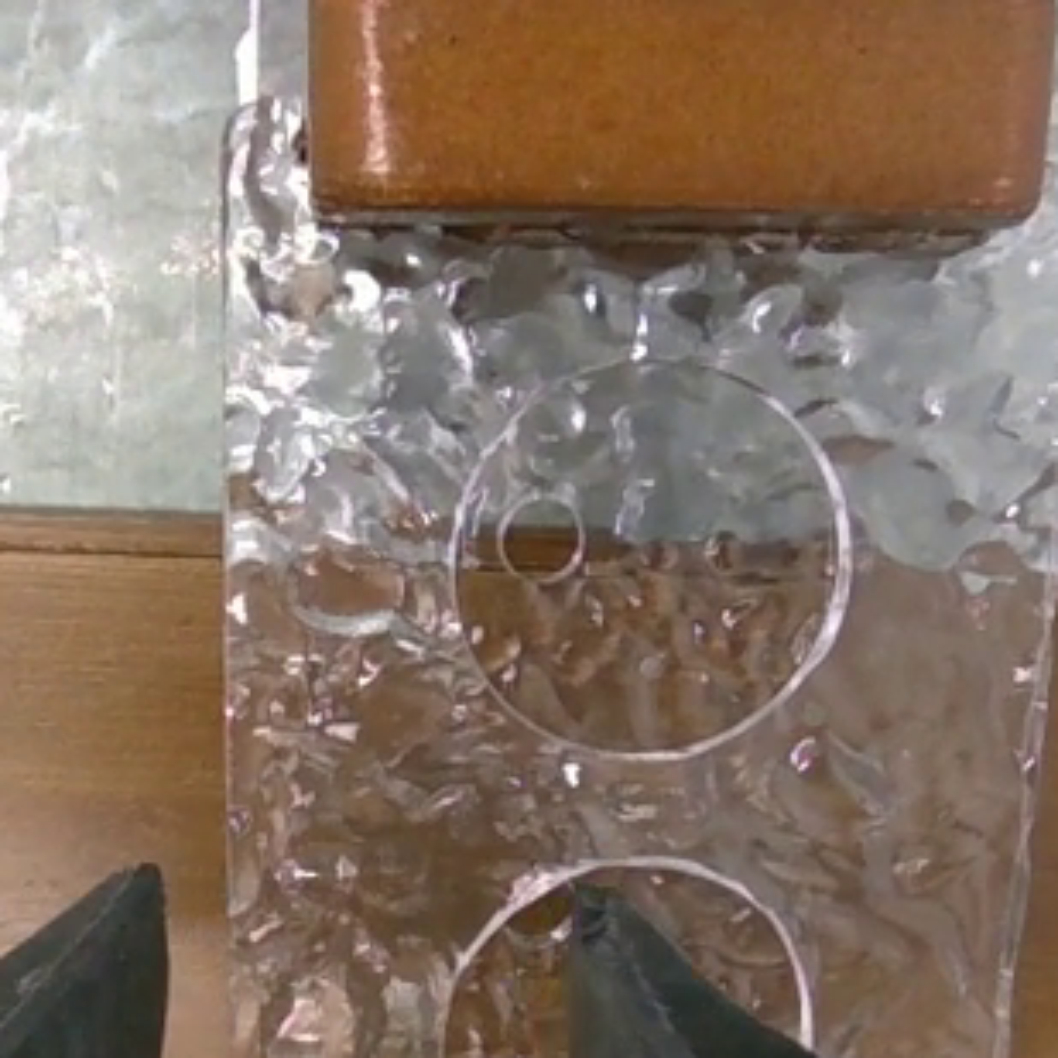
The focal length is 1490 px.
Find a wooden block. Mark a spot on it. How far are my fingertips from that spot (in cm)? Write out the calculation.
Where the fingertips would meet: pixel (359, 912), depth ≈ 14.9 cm
Wooden block: pixel (576, 90), depth ≈ 11.1 cm
Ahead = object depth − fingertip depth = 11.1 − 14.9 = -3.8 cm
Right of the fingertips ≈ 1.8 cm
Down from the fingertips ≈ -6.6 cm
Straight-line distance = √(ahead² + right² + down²) = √((-3.8)² + 1.8² + (-6.6)²) = 7.8 cm
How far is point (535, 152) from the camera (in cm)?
11.2
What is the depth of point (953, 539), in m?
0.132
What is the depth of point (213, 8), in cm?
19.7
